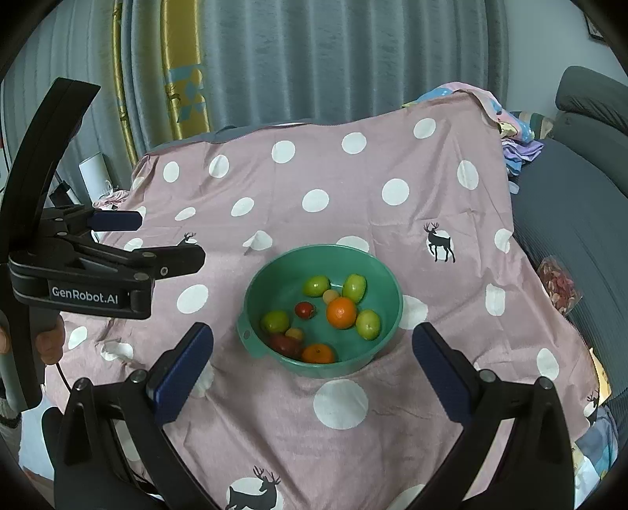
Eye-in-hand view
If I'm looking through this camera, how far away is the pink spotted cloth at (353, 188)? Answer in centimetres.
About 58.7 centimetres
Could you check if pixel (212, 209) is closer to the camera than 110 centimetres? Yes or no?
Yes
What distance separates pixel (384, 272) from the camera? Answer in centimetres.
About 33.4 centimetres
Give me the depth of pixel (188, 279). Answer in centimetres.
About 44.4 centimetres
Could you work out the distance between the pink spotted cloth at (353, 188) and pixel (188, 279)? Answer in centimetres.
About 44.2 centimetres
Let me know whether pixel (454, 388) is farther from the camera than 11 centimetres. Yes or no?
No
